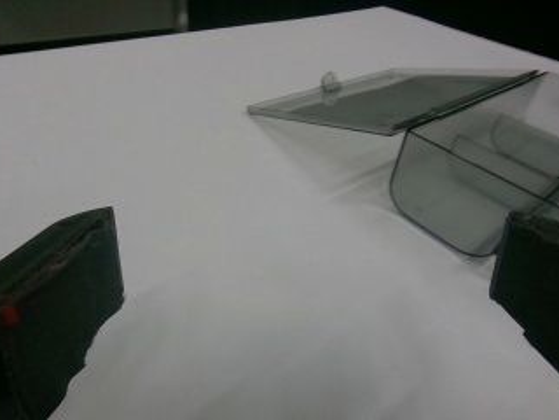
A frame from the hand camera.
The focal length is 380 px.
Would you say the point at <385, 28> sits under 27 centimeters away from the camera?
Nope
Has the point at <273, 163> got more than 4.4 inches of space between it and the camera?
Yep
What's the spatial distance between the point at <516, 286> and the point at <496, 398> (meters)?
0.067 meters
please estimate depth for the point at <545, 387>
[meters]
It's 0.134 meters away.
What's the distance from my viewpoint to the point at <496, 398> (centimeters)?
That's 12.8 centimeters.
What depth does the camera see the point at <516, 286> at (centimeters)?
Its depth is about 8.5 centimeters.
